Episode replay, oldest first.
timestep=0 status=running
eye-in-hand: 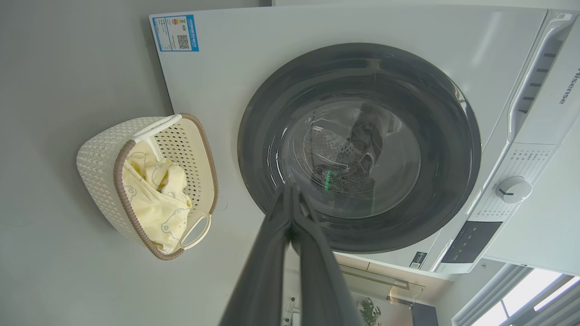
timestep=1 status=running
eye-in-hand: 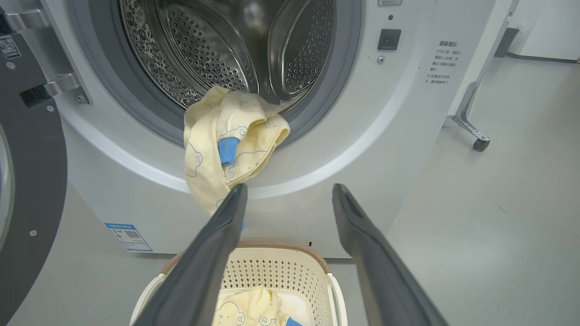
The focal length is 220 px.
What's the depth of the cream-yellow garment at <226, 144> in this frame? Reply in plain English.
The distance from the camera to the cream-yellow garment at <226, 144> is 29.4 centimeters.
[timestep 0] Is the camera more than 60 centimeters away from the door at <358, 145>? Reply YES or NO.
NO.
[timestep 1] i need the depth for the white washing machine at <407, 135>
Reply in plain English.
The camera's distance to the white washing machine at <407, 135> comes out to 30.0 centimeters.
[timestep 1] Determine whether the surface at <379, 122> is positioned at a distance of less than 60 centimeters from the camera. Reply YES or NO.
YES.
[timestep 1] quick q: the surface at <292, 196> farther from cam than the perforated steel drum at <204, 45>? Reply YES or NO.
NO.
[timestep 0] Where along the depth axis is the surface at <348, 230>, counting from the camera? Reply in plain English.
In camera coordinates, the surface at <348, 230> has a depth of 55.2 centimeters.
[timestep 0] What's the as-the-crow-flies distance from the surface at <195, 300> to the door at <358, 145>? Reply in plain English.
As the crow flies, the surface at <195, 300> to the door at <358, 145> is 82.0 centimeters.
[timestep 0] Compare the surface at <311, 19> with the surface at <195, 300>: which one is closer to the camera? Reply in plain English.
Of the two, the surface at <311, 19> and the surface at <195, 300>, the one nearest the camera is the surface at <311, 19>.
